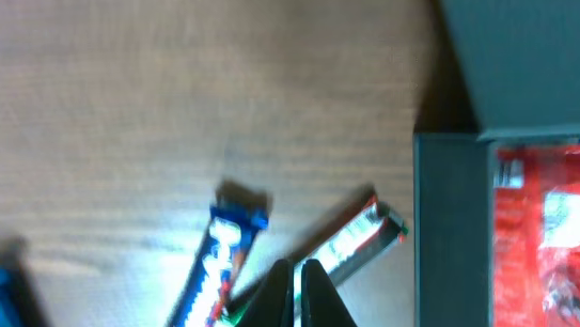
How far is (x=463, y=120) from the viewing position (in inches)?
9.29

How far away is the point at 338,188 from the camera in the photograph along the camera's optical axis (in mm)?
237

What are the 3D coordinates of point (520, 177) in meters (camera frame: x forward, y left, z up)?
(0.188, -0.127, -0.008)

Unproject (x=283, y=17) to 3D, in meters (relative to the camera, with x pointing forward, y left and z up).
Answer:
(0.222, 0.004, 0.094)

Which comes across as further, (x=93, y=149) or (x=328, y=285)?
(x=93, y=149)

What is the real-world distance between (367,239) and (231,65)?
0.469 ft

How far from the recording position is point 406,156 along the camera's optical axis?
0.237 m

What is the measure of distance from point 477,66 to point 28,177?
0.275m

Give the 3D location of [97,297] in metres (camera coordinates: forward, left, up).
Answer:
(0.238, 0.130, -0.091)

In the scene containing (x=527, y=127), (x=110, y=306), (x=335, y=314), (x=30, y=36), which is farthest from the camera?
(x=110, y=306)

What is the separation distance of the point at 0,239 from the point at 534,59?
33.4 cm

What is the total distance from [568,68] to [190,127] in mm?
213

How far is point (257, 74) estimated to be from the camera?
0.225m

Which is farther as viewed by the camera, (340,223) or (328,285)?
(340,223)

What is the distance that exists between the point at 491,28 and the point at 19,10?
0.277 meters

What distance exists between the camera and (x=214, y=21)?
220mm

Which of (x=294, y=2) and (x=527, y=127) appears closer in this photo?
(x=527, y=127)

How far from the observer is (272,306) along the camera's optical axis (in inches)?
2.66

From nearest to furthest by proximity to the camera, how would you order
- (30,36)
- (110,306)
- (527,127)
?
(527,127)
(30,36)
(110,306)

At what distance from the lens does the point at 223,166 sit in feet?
0.758

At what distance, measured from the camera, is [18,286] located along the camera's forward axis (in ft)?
0.767

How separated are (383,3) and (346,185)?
0.123m

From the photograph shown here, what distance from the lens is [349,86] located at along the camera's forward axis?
0.752 ft
